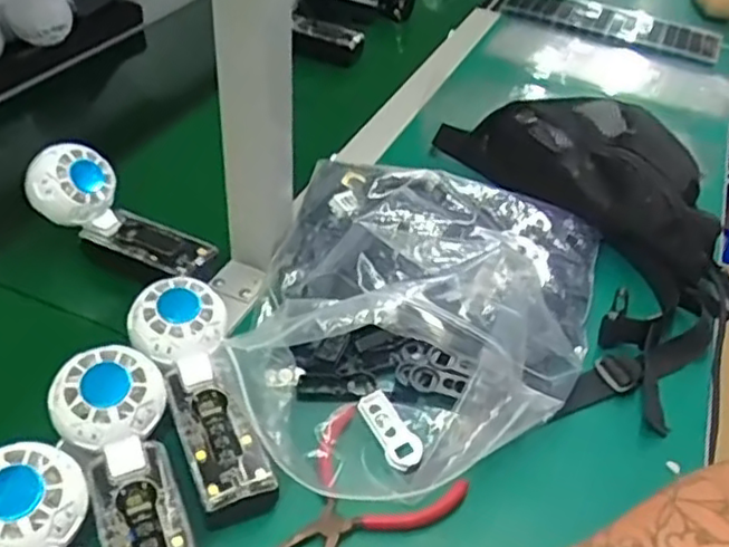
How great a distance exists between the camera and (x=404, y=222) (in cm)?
56.7

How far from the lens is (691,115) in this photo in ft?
2.880

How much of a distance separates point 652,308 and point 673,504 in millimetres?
293

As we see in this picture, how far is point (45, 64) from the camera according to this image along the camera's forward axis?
2.763 ft

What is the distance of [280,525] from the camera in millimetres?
429

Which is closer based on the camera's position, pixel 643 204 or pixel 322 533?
pixel 322 533

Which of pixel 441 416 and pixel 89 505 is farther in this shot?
pixel 441 416

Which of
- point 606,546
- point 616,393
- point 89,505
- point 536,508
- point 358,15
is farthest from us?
point 358,15

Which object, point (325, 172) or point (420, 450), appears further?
point (325, 172)

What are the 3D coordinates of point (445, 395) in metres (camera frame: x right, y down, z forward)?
(0.056, 0.084, 0.498)

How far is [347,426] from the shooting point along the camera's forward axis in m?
0.481

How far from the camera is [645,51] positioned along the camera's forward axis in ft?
3.399

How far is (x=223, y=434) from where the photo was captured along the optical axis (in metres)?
0.449

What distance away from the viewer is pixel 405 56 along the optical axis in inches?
45.26

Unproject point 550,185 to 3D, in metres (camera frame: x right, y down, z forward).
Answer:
(0.173, -0.081, 0.665)

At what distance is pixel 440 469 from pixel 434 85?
0.554 m

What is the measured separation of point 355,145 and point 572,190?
41.3 cm

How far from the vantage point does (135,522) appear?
15.76 inches

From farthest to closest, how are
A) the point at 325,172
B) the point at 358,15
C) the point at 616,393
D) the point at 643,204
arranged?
the point at 358,15 → the point at 325,172 → the point at 643,204 → the point at 616,393

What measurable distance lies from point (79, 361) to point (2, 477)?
0.080 meters

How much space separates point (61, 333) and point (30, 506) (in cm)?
19.1

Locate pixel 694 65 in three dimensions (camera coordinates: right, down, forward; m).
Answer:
(0.480, -0.303, 1.029)

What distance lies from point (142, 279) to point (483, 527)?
0.324m
